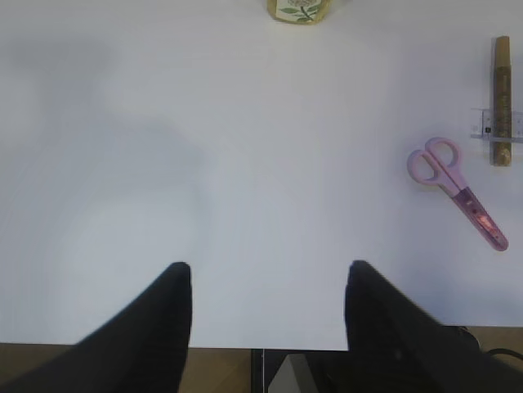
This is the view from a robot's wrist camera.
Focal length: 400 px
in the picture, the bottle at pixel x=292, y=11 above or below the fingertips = above
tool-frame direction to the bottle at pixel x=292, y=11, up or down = up
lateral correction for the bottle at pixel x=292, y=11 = right
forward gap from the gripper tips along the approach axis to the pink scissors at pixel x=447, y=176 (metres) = 0.269
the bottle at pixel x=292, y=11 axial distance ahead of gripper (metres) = 0.311
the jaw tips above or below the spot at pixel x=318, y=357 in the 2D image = above
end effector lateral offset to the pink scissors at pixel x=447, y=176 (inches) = 6.9 right
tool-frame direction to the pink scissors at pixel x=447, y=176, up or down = down
